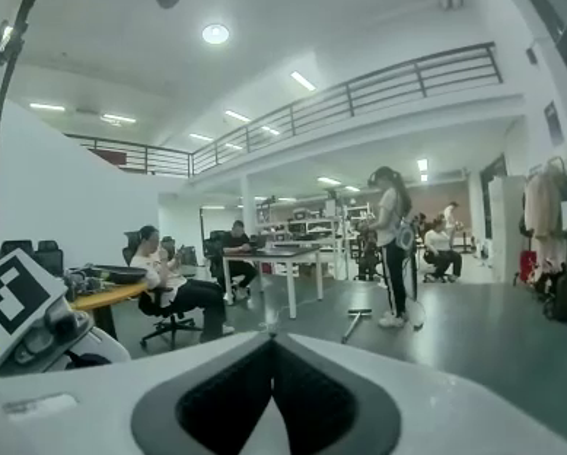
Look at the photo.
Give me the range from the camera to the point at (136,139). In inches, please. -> 285.4 inches
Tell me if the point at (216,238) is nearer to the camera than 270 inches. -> Yes
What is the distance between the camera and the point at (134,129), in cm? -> 682.1 centimetres
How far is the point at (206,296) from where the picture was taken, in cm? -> 191.7 centimetres
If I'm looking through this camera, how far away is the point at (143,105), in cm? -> 557.5 centimetres
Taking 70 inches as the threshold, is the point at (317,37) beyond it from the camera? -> Yes
